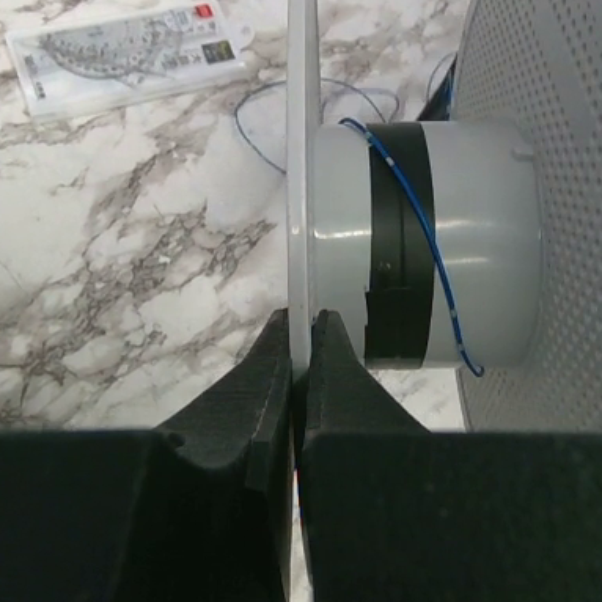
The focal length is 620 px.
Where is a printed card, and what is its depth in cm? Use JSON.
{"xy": [128, 51], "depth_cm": 50.0}
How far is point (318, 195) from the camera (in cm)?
16.4
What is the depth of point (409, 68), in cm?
58.9
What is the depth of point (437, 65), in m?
0.600
